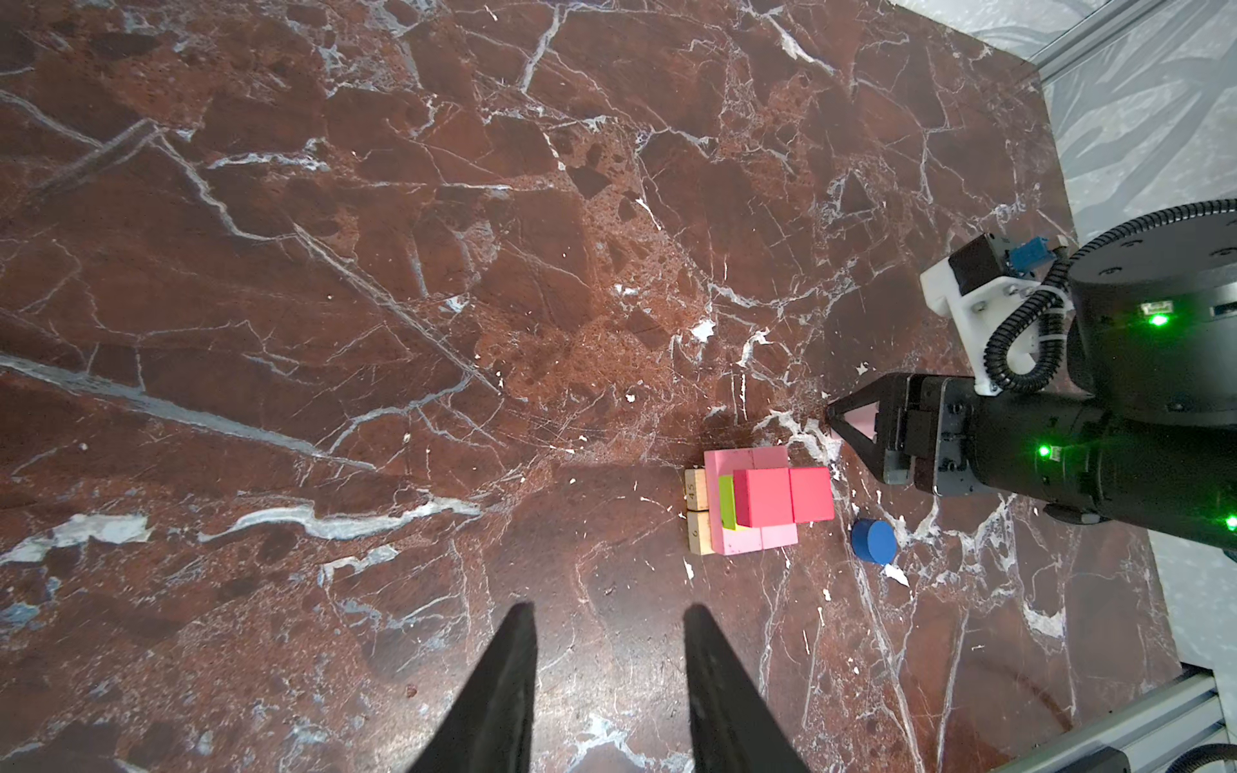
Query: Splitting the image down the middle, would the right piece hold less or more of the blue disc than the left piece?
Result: more
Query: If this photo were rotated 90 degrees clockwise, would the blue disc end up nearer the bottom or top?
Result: bottom
